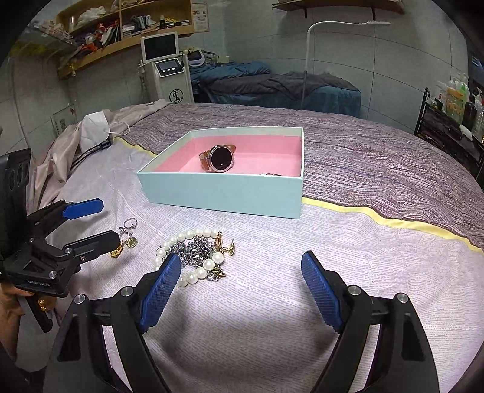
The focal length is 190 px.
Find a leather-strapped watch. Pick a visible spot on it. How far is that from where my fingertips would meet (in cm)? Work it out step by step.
Where the fingertips would meet: at (243, 255), depth: about 12.9 cm
Leather-strapped watch: at (217, 160), depth: about 26.3 cm
Forward = object depth - fingertip depth = 26.3 - 12.9 = 13.4 cm
Right of the fingertips: about -3.6 cm
Down from the fingertips: about -10.0 cm
Straight-line distance = sqrt(forward^2 + right^2 + down^2) = sqrt(13.4^2 + (-3.6)^2 + (-10.0)^2) = 17.1 cm
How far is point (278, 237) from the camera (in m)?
0.166
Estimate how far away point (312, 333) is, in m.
0.094
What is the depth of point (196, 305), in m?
0.126
